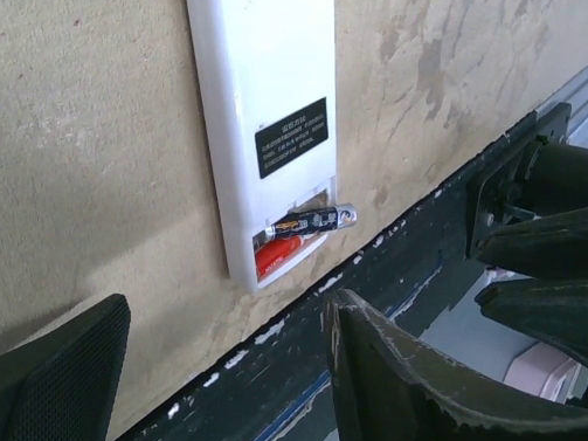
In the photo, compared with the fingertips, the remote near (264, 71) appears higher.
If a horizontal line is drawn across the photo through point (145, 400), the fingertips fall above it.
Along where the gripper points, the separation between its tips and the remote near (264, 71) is 2in.
